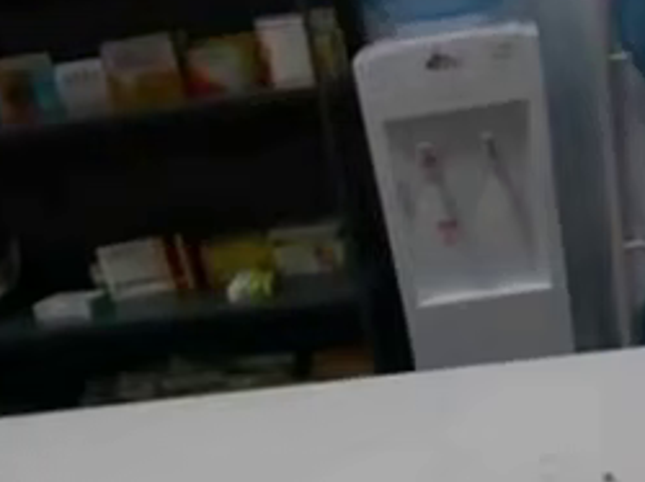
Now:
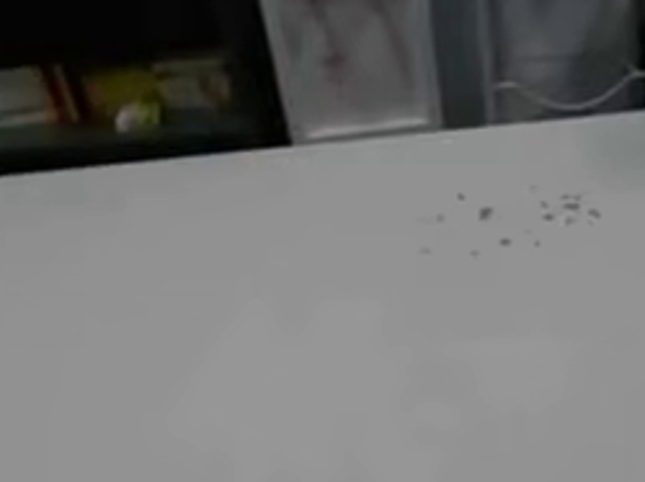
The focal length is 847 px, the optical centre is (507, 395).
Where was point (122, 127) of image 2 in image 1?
[234, 296]
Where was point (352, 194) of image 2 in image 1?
[444, 466]
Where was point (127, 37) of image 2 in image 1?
[248, 206]
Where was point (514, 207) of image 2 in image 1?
out of view
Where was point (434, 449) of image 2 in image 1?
out of view
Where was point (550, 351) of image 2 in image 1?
out of view
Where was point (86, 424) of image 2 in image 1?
out of view
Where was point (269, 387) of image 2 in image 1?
out of view
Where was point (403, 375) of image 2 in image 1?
out of view
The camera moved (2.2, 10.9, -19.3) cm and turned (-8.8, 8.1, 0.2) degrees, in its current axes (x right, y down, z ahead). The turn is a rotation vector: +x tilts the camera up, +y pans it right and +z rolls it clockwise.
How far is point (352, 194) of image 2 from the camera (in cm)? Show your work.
Match in image 1: (444, 466)
Lens distortion: small
Without the rotation = (444, 466) rotated by (8.8, -8.1, -0.2) degrees = (321, 336)
Shift in y = 336 − 194 = 142 px
Pixels from centre = 336 − 395 = -59 px
Depth = (focal length × move down − pixels from centre × move ahead) / shift = (847 × 10.9 − (-59) × (-19.3)) / 142 = (9232.3 − 1138.7) / 142 = 8093.6 / 142 = 57.0 cm
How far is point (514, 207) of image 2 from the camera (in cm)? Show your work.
Match in image 1: out of view, so can't triangulate
Depth ≈ 54.0 cm
